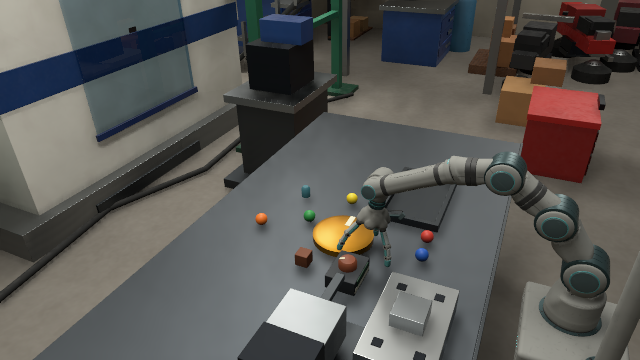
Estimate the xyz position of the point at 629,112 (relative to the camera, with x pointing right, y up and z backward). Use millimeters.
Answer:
(3328, 726, -5043)

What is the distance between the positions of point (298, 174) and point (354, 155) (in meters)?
0.346

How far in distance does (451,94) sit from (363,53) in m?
2.053

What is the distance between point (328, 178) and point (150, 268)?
3.020ft

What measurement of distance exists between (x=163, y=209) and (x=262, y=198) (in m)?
1.748

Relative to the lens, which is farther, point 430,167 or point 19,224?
point 19,224

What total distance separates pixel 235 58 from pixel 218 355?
12.838 feet

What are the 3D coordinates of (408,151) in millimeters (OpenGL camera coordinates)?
(472, 152, -2499)

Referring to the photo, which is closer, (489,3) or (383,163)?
(383,163)

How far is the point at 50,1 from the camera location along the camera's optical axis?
9.614 feet

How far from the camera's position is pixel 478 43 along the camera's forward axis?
24.891 ft

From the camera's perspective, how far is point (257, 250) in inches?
71.12

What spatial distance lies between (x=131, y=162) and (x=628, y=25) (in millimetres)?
6360

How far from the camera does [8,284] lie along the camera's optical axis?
114.37 inches

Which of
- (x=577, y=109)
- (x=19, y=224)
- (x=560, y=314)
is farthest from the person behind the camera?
(x=577, y=109)

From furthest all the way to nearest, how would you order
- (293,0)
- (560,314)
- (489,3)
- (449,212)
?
(489,3), (293,0), (449,212), (560,314)

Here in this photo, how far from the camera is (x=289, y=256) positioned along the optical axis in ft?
5.814

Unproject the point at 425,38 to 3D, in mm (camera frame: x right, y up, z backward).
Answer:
(1442, 1934, -6410)

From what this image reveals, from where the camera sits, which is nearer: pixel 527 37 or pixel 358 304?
pixel 358 304

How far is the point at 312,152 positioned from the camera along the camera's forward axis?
251.0cm

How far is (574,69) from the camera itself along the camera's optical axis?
5953 mm

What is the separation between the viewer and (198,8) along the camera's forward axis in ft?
13.689

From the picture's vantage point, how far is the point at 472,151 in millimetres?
2485
